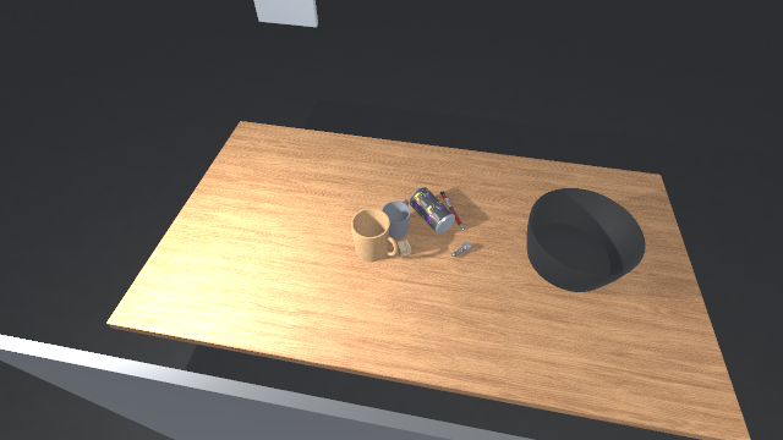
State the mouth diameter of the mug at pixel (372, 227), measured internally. 8 cm
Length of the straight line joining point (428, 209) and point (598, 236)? 45 cm
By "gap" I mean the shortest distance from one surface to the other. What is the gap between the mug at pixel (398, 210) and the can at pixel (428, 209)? 1 cm
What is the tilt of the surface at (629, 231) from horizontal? 80°
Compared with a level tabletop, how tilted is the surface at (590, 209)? 78°
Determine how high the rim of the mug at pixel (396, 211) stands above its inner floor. 7 cm
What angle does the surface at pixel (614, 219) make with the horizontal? 79°
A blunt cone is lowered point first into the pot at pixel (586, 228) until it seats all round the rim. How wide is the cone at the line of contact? 25 cm
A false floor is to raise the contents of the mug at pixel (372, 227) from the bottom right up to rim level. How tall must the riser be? 10 cm
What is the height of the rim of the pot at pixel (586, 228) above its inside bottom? 11 cm
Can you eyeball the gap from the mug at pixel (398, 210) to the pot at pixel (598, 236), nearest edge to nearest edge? 28 cm
